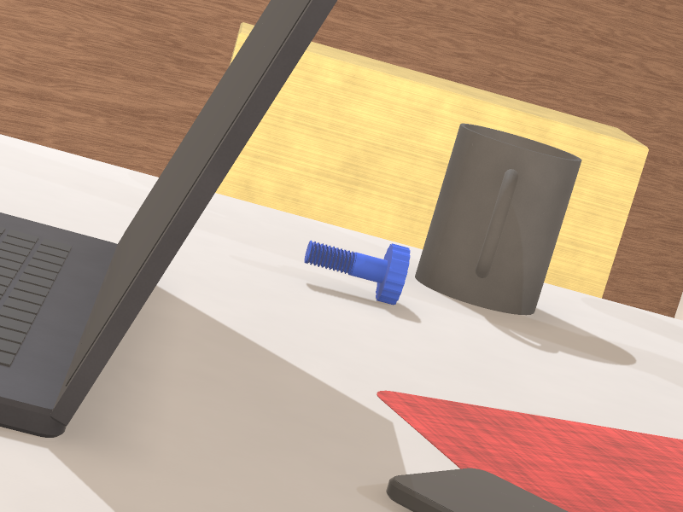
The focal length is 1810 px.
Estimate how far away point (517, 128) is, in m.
3.631
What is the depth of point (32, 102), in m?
4.202
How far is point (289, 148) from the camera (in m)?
3.619
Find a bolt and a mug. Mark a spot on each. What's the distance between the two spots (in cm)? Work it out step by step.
Bolt: pixel (366, 267), depth ≈ 116.0 cm
Mug: pixel (497, 219), depth ≈ 120.4 cm
Offset across the image ≈ 9.3 cm
Depth offset = 120.4 - 116.0 = 4.4 cm
Distance = √(offset across the image² + depth offset²) = √(9.3² + 4.4²) = 10.3 cm
